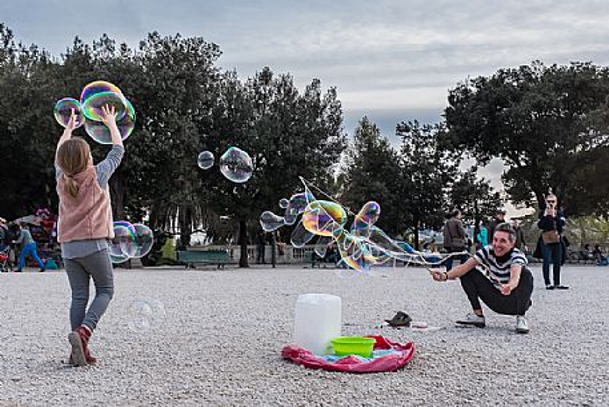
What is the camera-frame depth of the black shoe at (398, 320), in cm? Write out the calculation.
Edges: (384, 321), (412, 318)
Actual span parallel to the image plane ~ 30.2 cm
Span in pixels = sqrt((412 - 384)**2 + (321 - 318)**2) = 28 px
Focal length ~ 730 px
Distance = focal length * actual span / span in pixels = 730 * 30.2 / 28 = 787.4 cm
